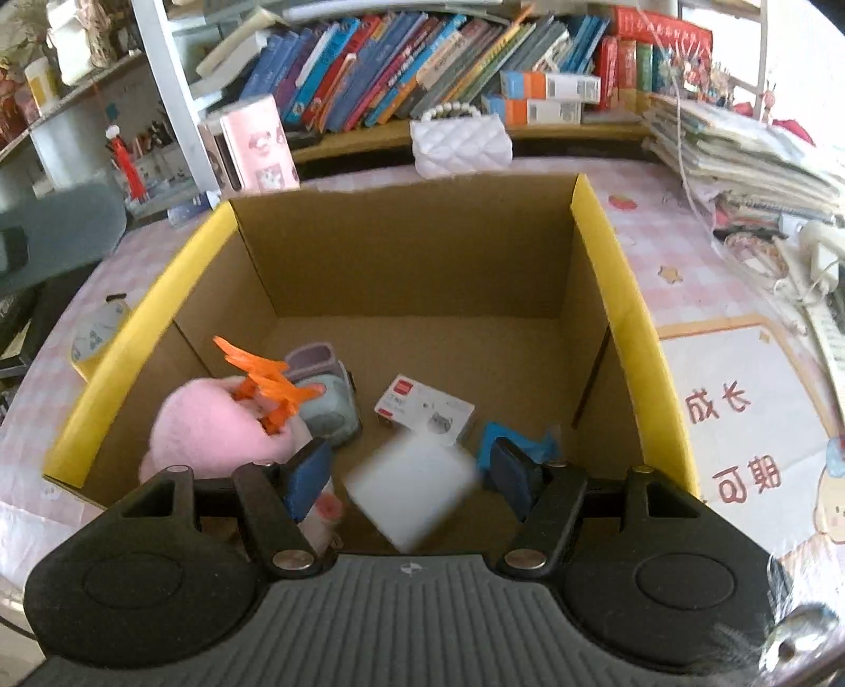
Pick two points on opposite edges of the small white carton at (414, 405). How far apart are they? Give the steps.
Physical span ≈ 5.5 cm
Edges: (384, 392), (466, 427)
Span in pixels = √((466 − 384)² + (427 − 392)²) = 89 px
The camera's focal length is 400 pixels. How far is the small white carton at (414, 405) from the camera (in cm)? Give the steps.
Depth = focal length × physical span ÷ span in pixels = 400 × 5.5 ÷ 89 = 24.7 cm
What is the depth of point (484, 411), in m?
0.242
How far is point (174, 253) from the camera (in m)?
0.456
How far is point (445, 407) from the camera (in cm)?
22.9
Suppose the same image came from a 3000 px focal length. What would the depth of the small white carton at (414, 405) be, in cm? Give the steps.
Depth = focal length × physical span ÷ span in pixels = 3000 × 5.5 ÷ 89 = 185.4 cm
